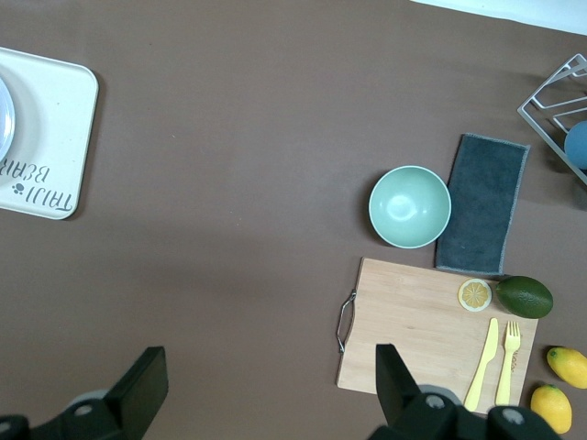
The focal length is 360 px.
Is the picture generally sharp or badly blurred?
Generally sharp

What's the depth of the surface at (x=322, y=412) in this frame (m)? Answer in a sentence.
The surface at (x=322, y=412) sits about 0.638 meters away.

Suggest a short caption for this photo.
Kitchen items on a brown table

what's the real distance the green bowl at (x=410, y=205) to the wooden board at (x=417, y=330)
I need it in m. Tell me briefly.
About 0.220 meters.

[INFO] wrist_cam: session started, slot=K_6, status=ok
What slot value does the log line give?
K_6

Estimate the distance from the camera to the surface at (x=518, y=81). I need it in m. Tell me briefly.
Roughly 0.610 meters.

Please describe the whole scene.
A brown tabletop seen from above holds a light wooden board with a yellow knife and fork, a cut lemon half and a dark green fruit at its edge. A mint green bowl and a dark folded cloth sit above the board, with two lemons to its lower right. A white tray is on the left, a white rack is on the right, and black gripper fingers reach in from the bottom.

